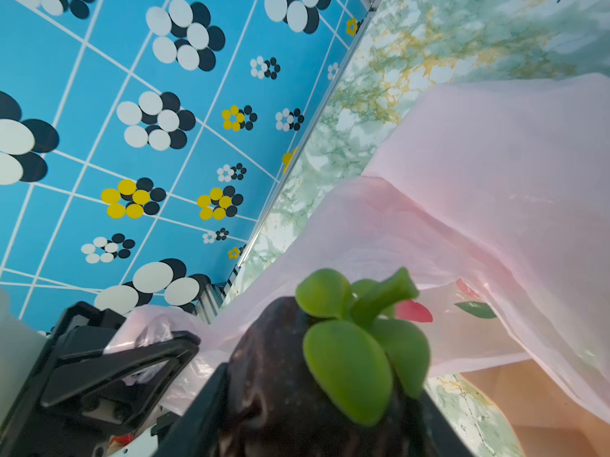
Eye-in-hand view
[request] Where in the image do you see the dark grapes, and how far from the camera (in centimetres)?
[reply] I don't see the dark grapes anywhere in the frame.
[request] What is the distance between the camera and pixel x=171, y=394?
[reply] 20.3 centimeters
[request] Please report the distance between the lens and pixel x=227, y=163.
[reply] 58.8 centimeters
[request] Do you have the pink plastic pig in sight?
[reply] No
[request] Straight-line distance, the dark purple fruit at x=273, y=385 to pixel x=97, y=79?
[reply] 52.6 centimeters
